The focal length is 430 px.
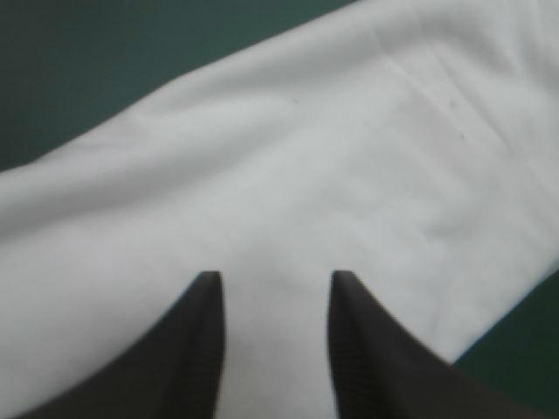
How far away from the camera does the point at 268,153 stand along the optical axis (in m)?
0.182

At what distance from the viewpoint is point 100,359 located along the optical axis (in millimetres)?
154

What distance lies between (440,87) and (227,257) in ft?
0.432

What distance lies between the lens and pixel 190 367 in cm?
7.8

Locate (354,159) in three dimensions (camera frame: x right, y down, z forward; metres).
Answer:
(0.034, -0.013, 0.189)

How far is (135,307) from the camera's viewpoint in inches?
6.28

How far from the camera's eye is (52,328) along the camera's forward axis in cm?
15.0

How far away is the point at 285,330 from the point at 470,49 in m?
0.164

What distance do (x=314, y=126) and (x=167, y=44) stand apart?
0.228ft

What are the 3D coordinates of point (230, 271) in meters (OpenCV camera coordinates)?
(-0.018, 0.033, 0.172)

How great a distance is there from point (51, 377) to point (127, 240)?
0.051 m

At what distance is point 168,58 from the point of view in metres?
0.176

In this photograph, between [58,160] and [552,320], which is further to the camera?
[552,320]

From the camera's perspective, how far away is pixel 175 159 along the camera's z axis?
0.170 metres

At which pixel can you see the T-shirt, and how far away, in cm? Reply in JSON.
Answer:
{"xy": [306, 157], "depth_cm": 18.5}

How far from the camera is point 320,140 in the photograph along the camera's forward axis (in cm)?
18.6

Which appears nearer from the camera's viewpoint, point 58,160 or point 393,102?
point 58,160
